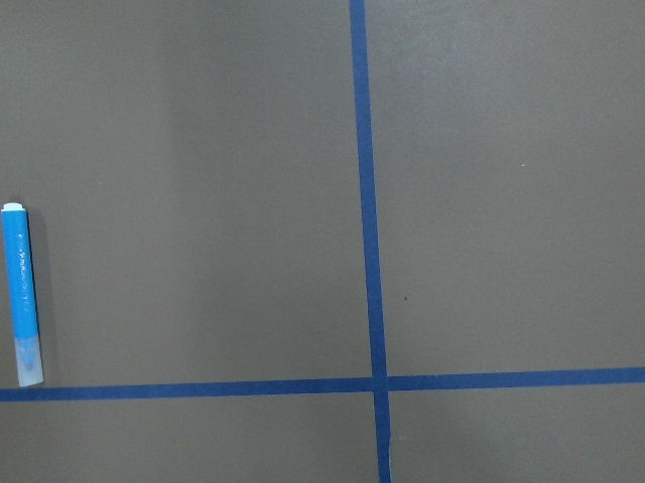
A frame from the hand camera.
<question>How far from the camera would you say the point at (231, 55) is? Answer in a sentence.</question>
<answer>It's about 327mm away.</answer>
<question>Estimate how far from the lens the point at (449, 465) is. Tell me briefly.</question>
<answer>Estimated at 313mm.</answer>
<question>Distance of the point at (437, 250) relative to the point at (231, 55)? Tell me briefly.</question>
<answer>Approximately 197mm.</answer>
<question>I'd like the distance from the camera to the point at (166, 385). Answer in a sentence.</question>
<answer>I'd say 338mm.</answer>
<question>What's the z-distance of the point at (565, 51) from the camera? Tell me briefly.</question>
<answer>Approximately 298mm.</answer>
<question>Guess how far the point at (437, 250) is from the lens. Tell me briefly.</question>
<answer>Roughly 311mm.</answer>
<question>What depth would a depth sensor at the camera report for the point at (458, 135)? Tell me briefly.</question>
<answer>About 308mm from the camera.</answer>
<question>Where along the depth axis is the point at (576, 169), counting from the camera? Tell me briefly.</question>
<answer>About 299mm.</answer>
